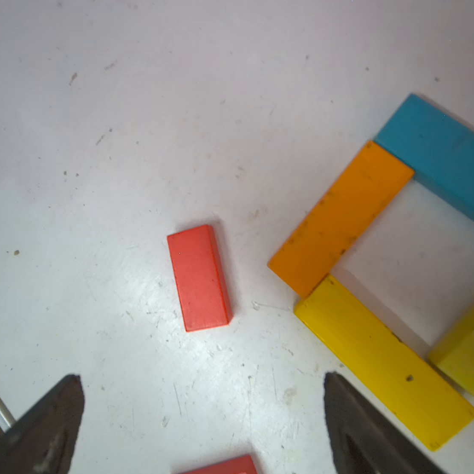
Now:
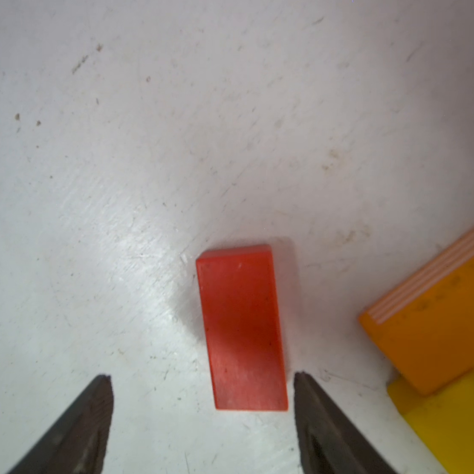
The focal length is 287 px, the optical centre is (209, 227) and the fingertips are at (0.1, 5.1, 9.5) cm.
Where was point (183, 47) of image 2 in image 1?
[156, 124]
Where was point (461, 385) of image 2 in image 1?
[321, 286]
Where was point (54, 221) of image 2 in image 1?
[85, 231]
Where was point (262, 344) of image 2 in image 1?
[208, 282]
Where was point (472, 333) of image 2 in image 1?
[321, 253]
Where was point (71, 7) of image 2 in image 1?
[96, 111]
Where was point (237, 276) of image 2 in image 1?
[191, 242]
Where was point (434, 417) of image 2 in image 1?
[314, 311]
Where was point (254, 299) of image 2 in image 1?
[202, 255]
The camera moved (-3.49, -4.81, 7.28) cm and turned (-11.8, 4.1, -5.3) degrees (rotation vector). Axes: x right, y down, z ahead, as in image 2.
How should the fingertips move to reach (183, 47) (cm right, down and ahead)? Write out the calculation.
Same point in image 1: (156, 124)
Lens distortion: small
Corrected for the turn = (156, 124) rotated by (11.8, -4.1, 5.3) degrees = (141, 42)
Disparity in x = 141 - 183 = -42 px
Pixels from centre = 141 - 209 = -68 px
Depth = (focal length · move right - pixels from centre · move ahead) / disparity = (287 · (-3.49) - (-68) · 7.28) / (-42) = (-1001.63 - (-495.04)) / (-42) = -506.59 / (-42) = 12.1 cm
Right of the camera ≈ -1.1 cm
Down from the camera ≈ -7.1 cm
Offset = (right, down, depth) - fingertips = (-1.1, -7.1, 12.1) - (0.1, 5.1, 9.5) = (-1.2, -12.2, 2.6) cm
If I closed now, would that point be between the fingertips? no
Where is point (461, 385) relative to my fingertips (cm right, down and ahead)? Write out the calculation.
Same point in image 1: (321, 286)
Lens distortion: small
Corrected for the turn = (321, 286) rotated by (11.8, -4.1, 5.3) degrees = (293, 234)
Disparity in x = 293 - 461 = -168 px
Pixels from centre = 293 - 209 = 84 px
Depth = (focal length · move right - pixels from centre · move ahead) / disparity = (287 · (-3.49) - 84 · 7.28) / (-168) = (-1001.63 - 611.52) / (-168) = -1613.15 / (-168) = 9.6 cm
Right of the camera ≈ 8.5 cm
Down from the camera ≈ 4.9 cm
Offset = (right, down, depth) - fingertips = (8.5, 4.9, 9.6) - (0.1, 5.1, 9.5) = (8.4, -0.2, 0.1) cm
If I closed now, would that point be between the fingertips? no
